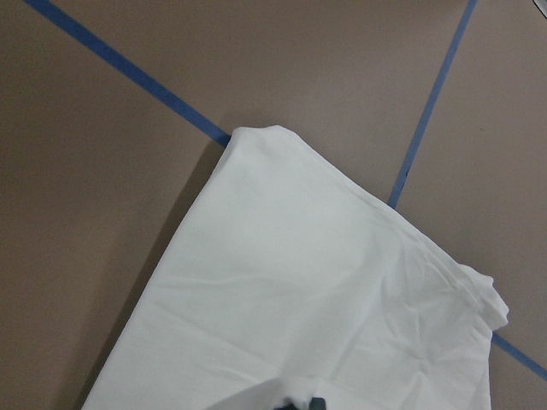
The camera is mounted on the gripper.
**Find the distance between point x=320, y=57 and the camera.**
33.5cm

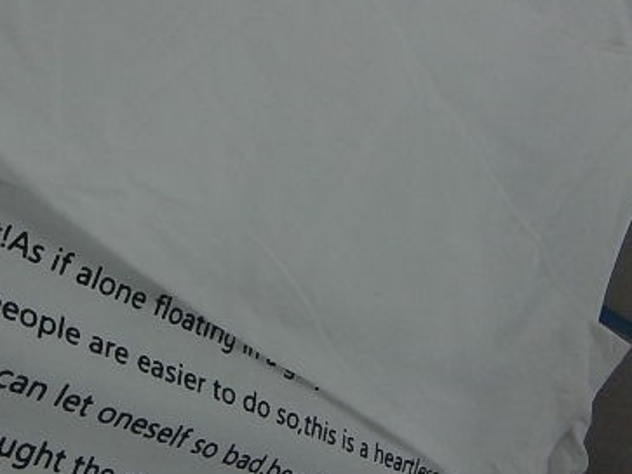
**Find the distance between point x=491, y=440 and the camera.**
44.7cm

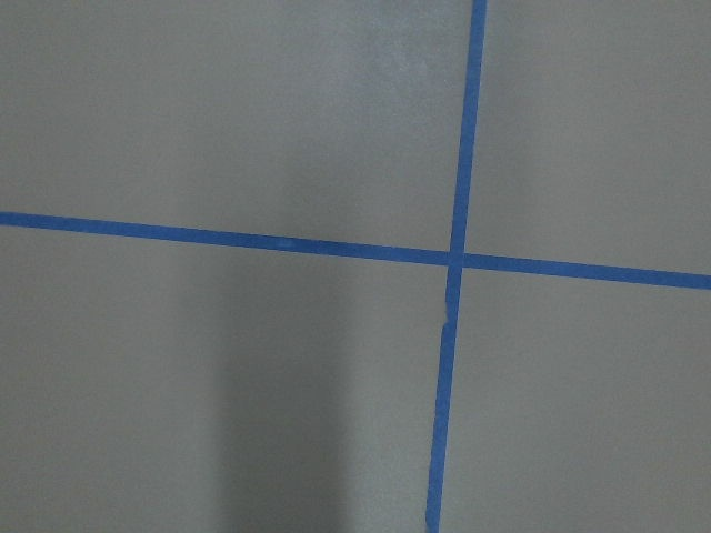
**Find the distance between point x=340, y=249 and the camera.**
36.6cm

